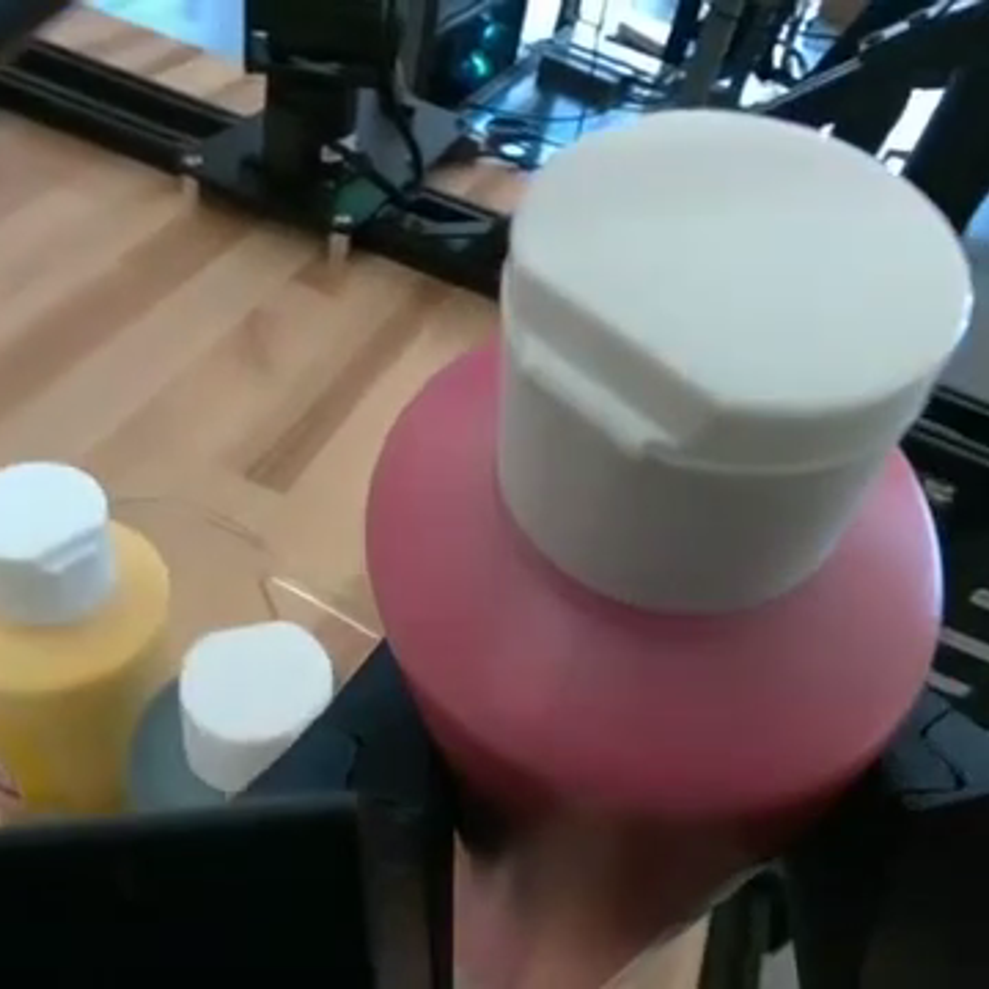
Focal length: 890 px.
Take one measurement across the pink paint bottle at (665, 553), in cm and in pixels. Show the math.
Physical size ≈ 5.2 cm
Opposite edges: (369, 525), (938, 579)
Apparent size = √((938 − 369)² + (579 − 525)²) = 572 px
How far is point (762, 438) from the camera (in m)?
0.055
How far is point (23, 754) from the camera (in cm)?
19.9
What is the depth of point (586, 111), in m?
2.571
